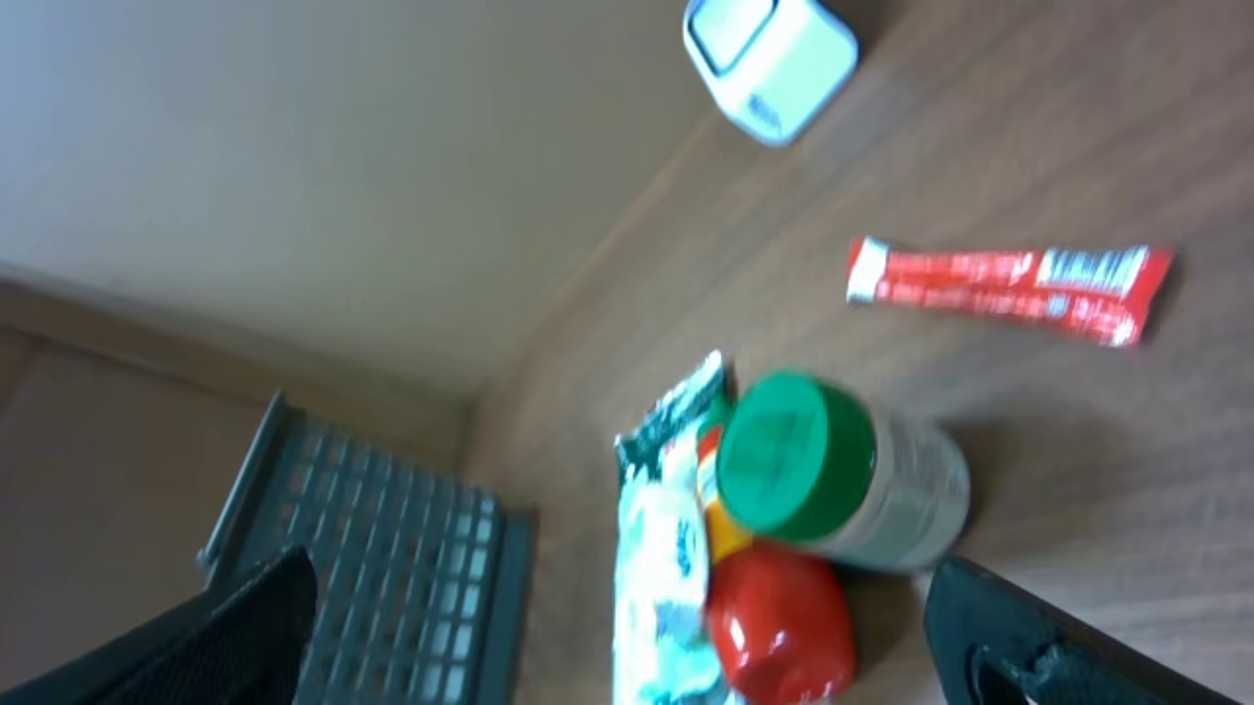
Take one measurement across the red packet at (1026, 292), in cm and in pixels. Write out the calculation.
Real size ≈ 14.2 cm
Edge pixels: (847, 286), (1152, 297)
Size in pixels = √((1152 - 847)² + (297 - 286)²) = 305 px
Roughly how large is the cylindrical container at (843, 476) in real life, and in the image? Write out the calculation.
Real size ≈ 9.7 cm
Edge pixels: (726, 436), (964, 515)
Size in pixels = √((964 - 726)² + (515 - 436)²) = 251 px
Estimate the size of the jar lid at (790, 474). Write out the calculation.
Real size ≈ 6.0 cm
Edge pixels: (766, 535), (826, 384)
Size in pixels = √((826 - 766)² + (535 - 384)²) = 162 px
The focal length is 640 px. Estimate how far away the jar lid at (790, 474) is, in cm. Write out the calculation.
Depth = focal length · real size / size in pixels = 640 · 6.0 / 162 = 23.7 cm
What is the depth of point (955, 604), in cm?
8.6
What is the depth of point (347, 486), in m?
0.580
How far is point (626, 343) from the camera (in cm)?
62.3
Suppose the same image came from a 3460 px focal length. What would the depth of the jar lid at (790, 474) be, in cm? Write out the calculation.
Depth = focal length · real size / size in pixels = 3460 · 6.0 / 162 = 128.1 cm
